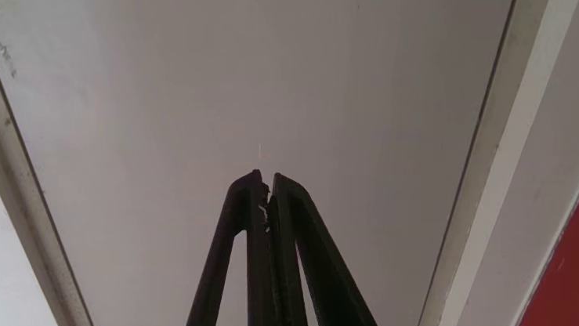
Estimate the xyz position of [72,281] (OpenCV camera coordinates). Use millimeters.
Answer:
(-299, 163, 660)

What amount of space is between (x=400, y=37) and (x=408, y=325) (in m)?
0.481

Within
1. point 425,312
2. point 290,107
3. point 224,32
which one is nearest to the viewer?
point 224,32

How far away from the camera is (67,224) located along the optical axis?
1.975ft

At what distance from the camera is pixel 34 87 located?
1.628 feet

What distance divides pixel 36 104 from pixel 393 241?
0.475 metres

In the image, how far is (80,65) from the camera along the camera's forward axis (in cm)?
49.3

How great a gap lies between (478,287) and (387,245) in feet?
0.469

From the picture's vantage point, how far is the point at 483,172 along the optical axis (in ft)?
2.123

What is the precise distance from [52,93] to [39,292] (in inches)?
11.16

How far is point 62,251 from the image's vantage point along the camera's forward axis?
62.7 cm

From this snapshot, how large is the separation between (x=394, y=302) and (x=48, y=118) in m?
0.550

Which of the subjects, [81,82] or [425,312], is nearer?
[81,82]

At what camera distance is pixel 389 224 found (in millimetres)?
679

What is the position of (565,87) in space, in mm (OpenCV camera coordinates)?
(271, -73, 554)

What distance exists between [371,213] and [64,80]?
39.8 centimetres

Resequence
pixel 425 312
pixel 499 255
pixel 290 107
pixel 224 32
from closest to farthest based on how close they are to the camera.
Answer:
1. pixel 224 32
2. pixel 290 107
3. pixel 499 255
4. pixel 425 312

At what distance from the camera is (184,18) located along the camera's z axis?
1.593 feet

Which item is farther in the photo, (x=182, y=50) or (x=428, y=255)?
(x=428, y=255)

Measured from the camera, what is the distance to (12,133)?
0.522m

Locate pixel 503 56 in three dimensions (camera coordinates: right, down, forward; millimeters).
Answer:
(216, -108, 566)

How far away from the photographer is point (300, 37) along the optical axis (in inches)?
20.32
